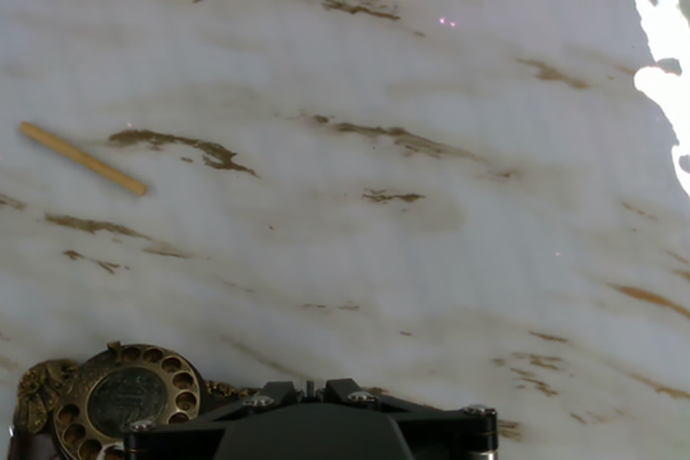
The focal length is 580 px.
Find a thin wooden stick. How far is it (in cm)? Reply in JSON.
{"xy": [32, 132], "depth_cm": 42.2}
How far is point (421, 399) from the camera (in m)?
0.427
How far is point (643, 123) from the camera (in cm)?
43.2
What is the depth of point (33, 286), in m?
0.425
